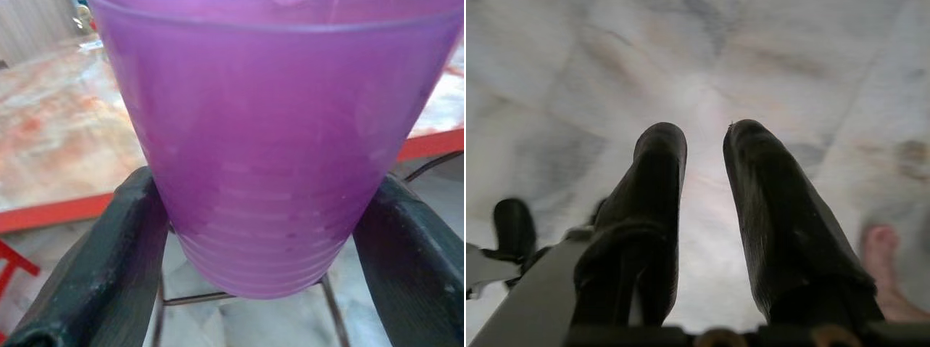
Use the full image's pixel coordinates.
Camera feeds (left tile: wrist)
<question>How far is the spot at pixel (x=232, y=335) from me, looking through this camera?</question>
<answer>Its depth is about 0.832 metres.</answer>
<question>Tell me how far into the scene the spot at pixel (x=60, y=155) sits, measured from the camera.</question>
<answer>It's roughly 0.337 metres from the lens.</answer>
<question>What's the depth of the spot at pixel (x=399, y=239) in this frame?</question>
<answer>Maybe 0.065 metres.</answer>
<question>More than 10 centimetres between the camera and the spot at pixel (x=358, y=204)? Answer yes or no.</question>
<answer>No.</answer>
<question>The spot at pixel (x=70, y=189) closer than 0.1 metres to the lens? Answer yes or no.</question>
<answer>No.</answer>
